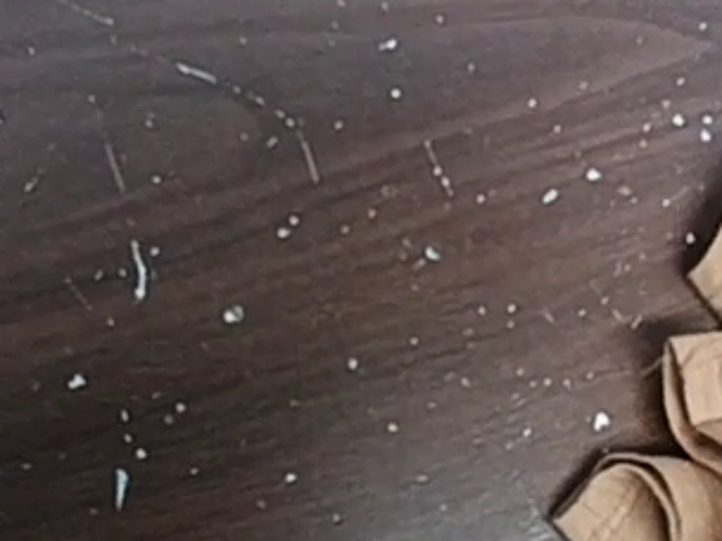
The spot at pixel (400, 105) lies at roughly 24cm from the camera.
The spot at pixel (134, 27) lies at roughly 23cm from the camera.
The spot at pixel (34, 29) lies at roughly 22cm from the camera.
The spot at pixel (495, 266) lies at roughly 23cm from the camera.
The spot at pixel (198, 454) lies at roughly 20cm from the camera.
The spot at pixel (673, 103) lies at roughly 27cm from the camera.
Taking depth into account, the spot at pixel (400, 105) and the spot at pixel (198, 454) are 12cm apart.
